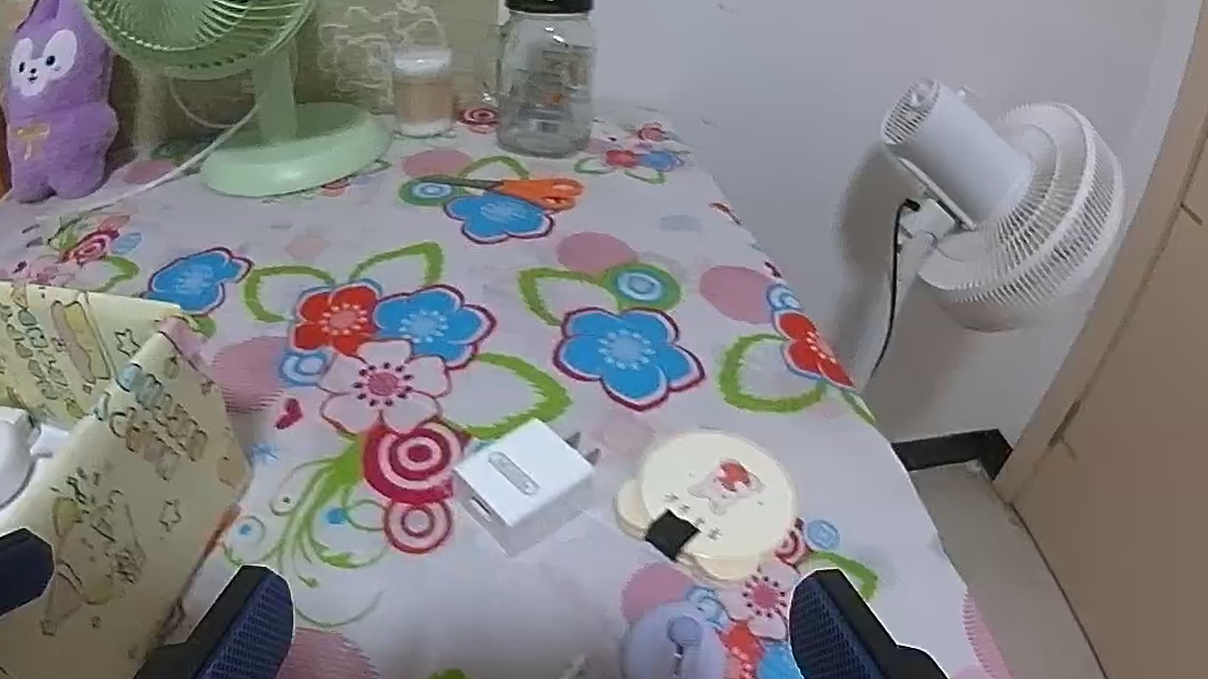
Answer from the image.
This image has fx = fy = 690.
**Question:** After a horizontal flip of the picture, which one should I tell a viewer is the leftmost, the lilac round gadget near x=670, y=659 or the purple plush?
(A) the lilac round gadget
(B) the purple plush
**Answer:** A

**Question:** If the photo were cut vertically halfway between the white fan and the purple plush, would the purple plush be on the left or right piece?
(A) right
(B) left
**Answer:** B

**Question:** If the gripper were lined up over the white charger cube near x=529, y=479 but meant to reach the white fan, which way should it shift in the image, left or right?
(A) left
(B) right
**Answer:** B

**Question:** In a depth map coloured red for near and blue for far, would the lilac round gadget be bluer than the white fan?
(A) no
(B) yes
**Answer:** A

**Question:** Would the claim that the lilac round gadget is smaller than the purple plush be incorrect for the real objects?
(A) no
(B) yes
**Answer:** A

